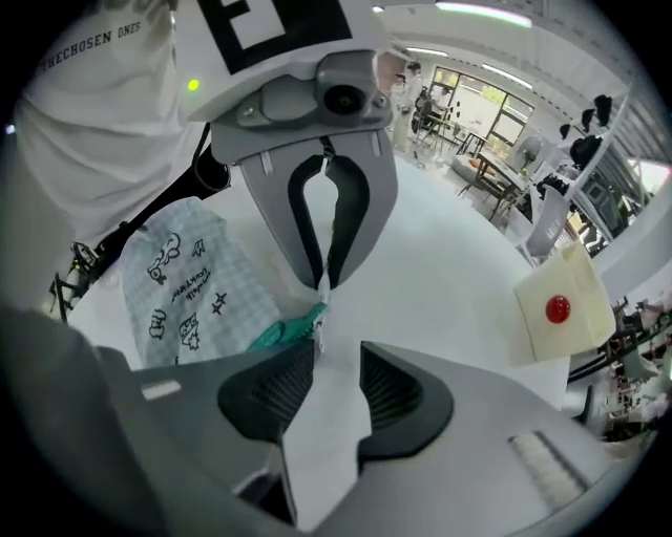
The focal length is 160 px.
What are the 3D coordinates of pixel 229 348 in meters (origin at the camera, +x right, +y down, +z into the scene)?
(-0.074, 0.056, 0.085)

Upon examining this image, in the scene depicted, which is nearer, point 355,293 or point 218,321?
point 218,321

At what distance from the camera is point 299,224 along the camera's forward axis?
0.352ft

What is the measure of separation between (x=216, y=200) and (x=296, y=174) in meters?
0.176

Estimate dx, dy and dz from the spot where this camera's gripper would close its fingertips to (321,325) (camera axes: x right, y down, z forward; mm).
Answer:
(-7, -6, 9)

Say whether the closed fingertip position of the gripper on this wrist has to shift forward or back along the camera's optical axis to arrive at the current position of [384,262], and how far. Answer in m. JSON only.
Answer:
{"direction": "forward", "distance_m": 0.047}

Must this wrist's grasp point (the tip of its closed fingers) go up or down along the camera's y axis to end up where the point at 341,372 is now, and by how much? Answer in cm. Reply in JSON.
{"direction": "down", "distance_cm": 2.5}

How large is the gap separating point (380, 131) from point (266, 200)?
9.6 centimetres

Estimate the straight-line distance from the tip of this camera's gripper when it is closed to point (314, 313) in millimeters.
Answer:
22

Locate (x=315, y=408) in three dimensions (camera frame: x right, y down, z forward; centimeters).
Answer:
(-1.7, 10.0, 8.6)

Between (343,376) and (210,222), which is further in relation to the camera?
(210,222)

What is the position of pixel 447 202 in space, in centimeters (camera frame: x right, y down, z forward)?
(18.5, -10.7, 23.2)

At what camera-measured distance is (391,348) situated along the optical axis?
7.2 centimetres

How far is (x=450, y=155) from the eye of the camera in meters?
2.598

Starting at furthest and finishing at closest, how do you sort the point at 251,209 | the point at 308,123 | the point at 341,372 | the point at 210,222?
the point at 251,209 > the point at 210,222 > the point at 341,372 > the point at 308,123

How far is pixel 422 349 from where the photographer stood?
112mm

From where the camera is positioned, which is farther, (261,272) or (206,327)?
(261,272)

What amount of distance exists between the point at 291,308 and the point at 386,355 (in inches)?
3.25

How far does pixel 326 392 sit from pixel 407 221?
0.660ft

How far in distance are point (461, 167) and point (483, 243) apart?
10.127ft

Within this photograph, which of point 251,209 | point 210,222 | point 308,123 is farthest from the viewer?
point 251,209

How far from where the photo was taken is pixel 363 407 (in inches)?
3.48

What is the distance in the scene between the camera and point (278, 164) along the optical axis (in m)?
0.090

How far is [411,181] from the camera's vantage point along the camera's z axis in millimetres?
254

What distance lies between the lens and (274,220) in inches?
4.04

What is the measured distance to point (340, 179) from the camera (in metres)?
0.119

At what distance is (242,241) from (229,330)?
0.097 m
